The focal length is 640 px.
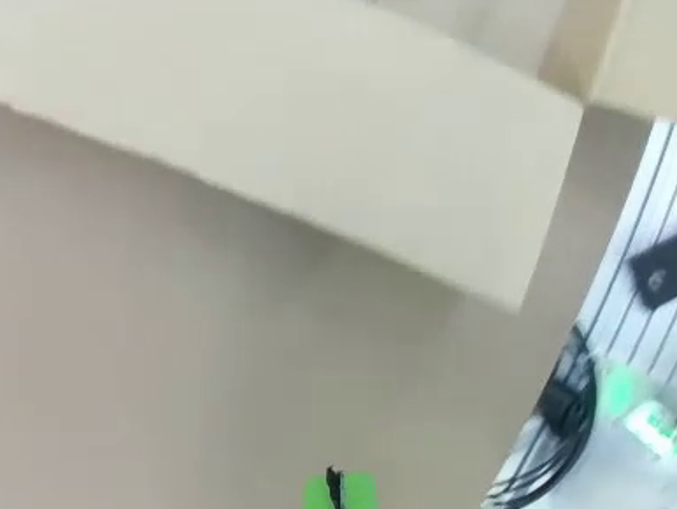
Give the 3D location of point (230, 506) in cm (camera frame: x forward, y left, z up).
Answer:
(46.9, 8.4, -19.8)

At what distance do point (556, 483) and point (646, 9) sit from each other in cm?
45.1

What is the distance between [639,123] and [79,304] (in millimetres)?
436

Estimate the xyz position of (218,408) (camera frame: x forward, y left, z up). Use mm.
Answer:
(456, 89, -113)

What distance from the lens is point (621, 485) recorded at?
1.696 ft

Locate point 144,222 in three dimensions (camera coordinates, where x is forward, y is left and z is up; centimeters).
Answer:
(43.3, 13.5, 2.5)

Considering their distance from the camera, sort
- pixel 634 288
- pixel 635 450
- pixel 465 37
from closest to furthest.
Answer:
pixel 465 37
pixel 635 450
pixel 634 288

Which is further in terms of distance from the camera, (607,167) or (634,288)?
(634,288)

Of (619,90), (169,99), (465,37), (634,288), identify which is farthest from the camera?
(634,288)

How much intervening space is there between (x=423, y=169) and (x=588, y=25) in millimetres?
176

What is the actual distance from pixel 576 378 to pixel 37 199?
0.51 metres

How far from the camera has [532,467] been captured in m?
0.61

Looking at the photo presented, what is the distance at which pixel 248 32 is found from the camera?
0.29 m

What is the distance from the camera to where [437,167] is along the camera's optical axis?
0.30 meters

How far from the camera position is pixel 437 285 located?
447 millimetres

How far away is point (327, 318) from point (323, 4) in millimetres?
223

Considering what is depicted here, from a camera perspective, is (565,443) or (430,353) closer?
(430,353)

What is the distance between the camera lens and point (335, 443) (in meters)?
0.46

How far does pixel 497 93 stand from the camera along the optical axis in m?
0.31

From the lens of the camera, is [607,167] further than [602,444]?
No

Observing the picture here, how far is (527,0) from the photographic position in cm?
41.9

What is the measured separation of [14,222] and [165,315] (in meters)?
0.14

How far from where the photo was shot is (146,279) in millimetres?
439
